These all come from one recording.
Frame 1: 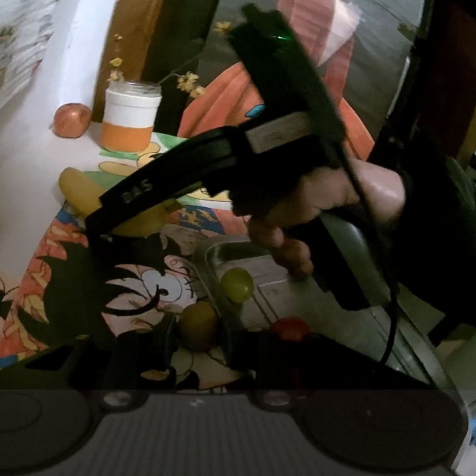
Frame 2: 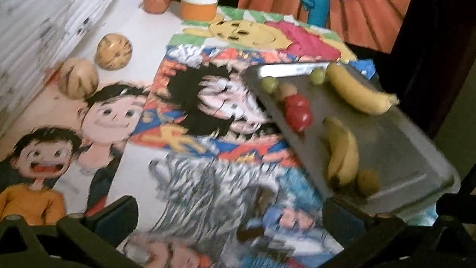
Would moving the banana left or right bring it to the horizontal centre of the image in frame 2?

left

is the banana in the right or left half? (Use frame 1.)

left

